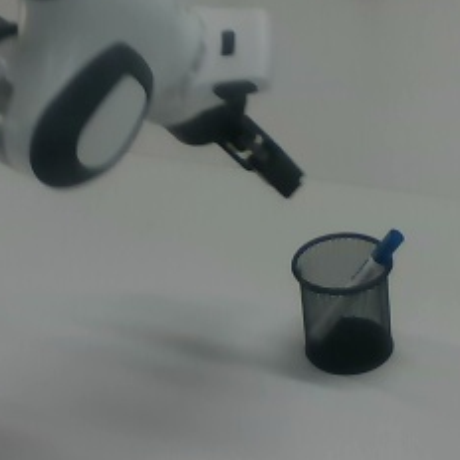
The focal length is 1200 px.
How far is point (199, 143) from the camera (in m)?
0.98
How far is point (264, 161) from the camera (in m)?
0.97
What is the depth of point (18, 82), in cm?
81.6
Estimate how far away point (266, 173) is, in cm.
98.1
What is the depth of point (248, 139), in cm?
98.6
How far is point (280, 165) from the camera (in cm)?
99.0
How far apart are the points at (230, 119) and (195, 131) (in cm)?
3.1
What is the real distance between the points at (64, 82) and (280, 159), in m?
0.24
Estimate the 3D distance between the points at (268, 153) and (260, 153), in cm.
0.7
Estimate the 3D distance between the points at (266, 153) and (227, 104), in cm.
5.4
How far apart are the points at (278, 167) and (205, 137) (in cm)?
6.8
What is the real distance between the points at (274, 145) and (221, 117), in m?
0.05
